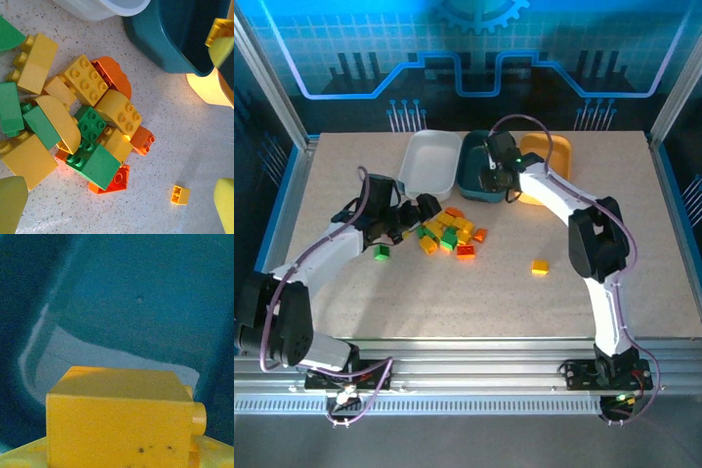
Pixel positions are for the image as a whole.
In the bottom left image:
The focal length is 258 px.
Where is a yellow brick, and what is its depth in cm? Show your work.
Position in the image: (117, 447)
Opposite edges: (46, 432), (190, 440)
Span in pixels = √((190 - 46)² + (440 - 432)²) = 144 px
Real span ≈ 3.6 cm
Depth = focal length · real span / span in pixels = 258 · 3.6 / 144 = 6.5 cm
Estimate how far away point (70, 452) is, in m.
0.065
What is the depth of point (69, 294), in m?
0.201
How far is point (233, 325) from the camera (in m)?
0.183
